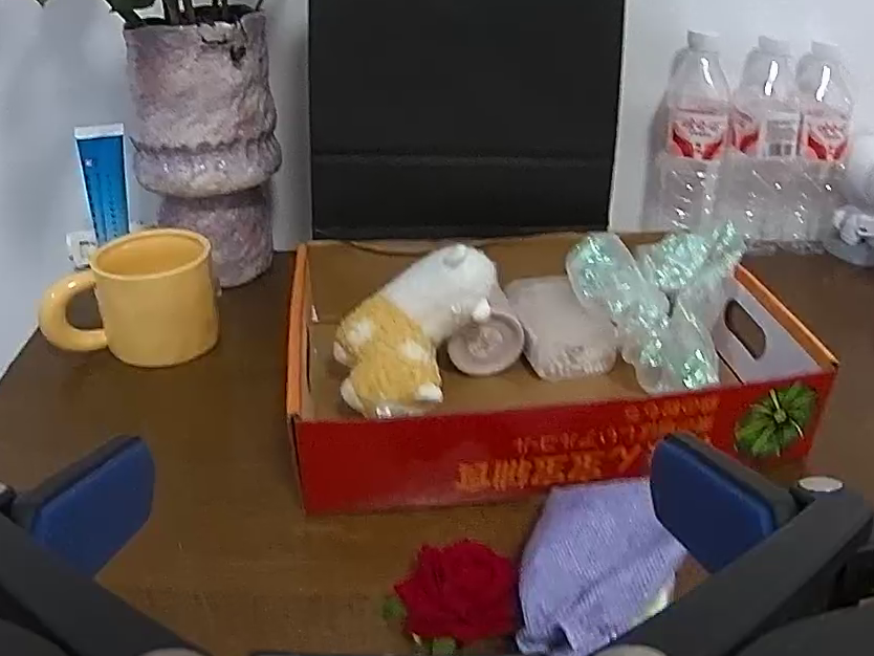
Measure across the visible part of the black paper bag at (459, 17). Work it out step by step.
Real size ~ 25.2 cm
Edges: (308, 19), (625, 16)
Apparent size = sqrt((625 - 308)**2 + (19 - 16)**2) = 317 px
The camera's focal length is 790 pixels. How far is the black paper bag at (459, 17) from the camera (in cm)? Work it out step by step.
Depth = focal length * real size / apparent size = 790 * 25.2 / 317 = 62.8 cm
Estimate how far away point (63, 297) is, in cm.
54.6
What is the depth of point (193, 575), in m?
0.379
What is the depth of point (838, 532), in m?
0.079
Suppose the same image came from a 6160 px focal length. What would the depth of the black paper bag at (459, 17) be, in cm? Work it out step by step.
Depth = focal length * real size / apparent size = 6160 * 25.2 / 317 = 489.7 cm
